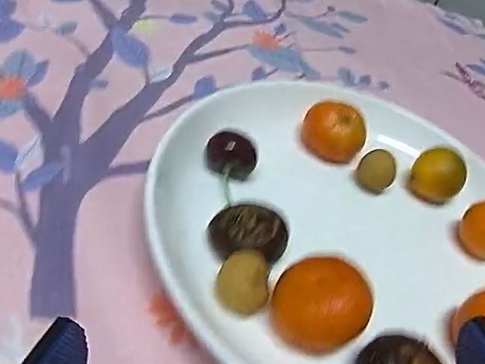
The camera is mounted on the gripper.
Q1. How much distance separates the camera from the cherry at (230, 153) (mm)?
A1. approx. 252 mm

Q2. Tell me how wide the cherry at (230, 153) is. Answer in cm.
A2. approx. 3.0 cm

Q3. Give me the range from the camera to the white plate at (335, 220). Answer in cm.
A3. approx. 27.2 cm

